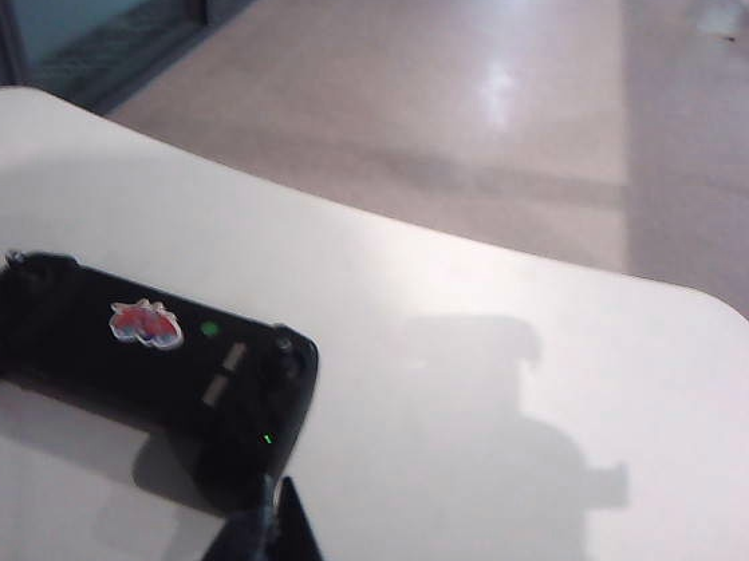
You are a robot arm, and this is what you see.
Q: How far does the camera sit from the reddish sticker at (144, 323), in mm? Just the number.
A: 377
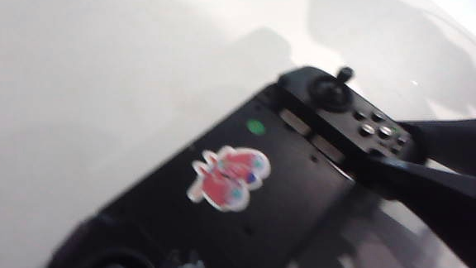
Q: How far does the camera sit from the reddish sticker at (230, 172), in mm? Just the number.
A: 200
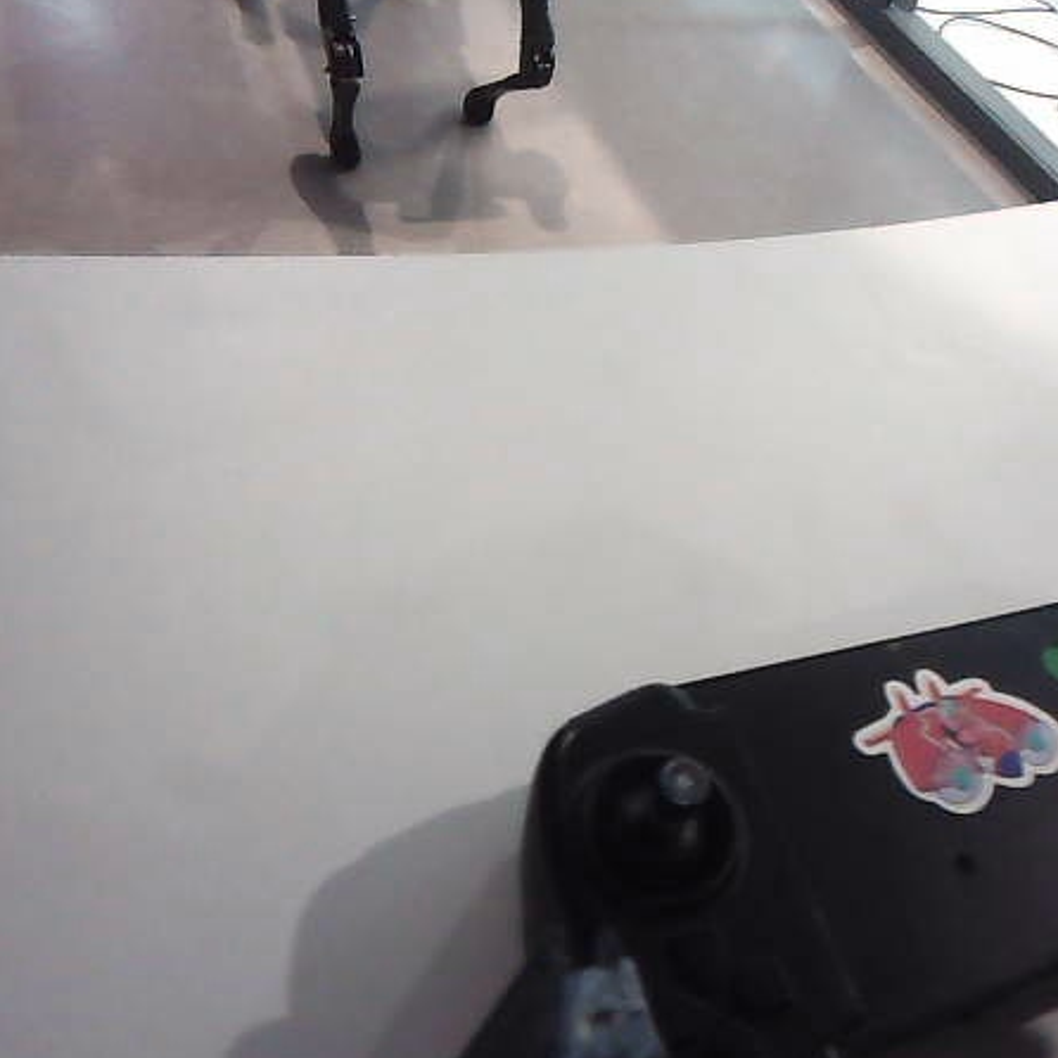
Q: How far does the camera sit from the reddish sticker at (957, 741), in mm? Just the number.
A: 255
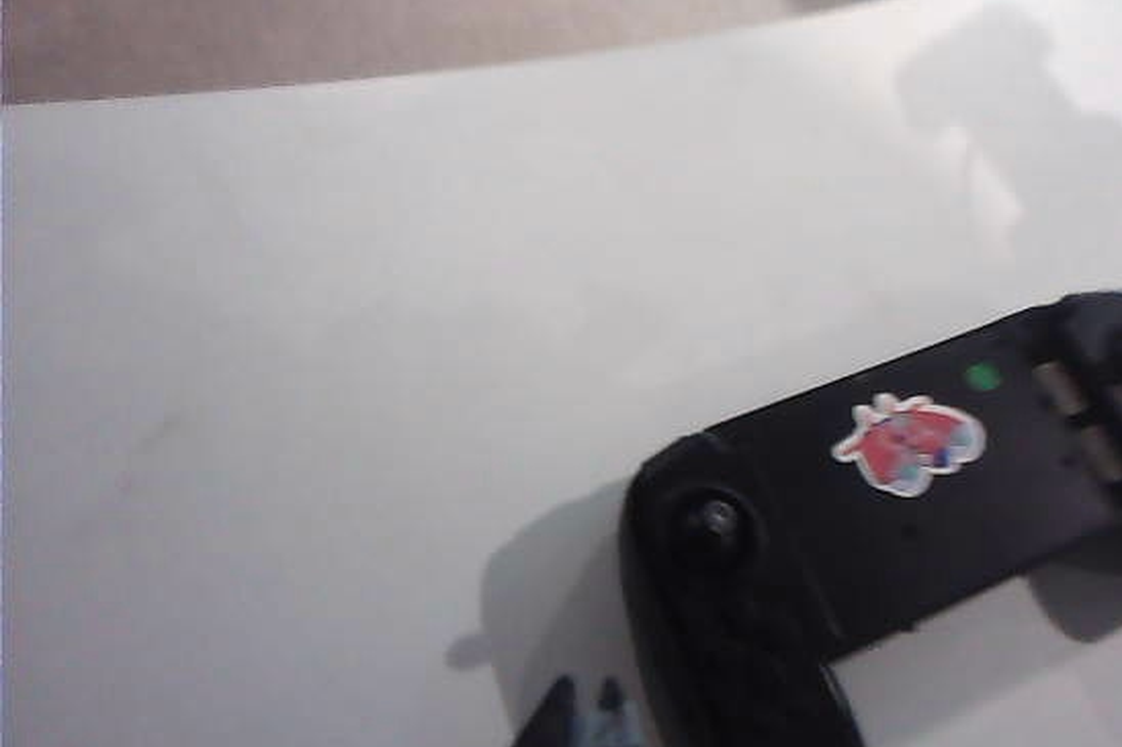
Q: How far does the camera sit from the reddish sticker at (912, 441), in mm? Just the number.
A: 305
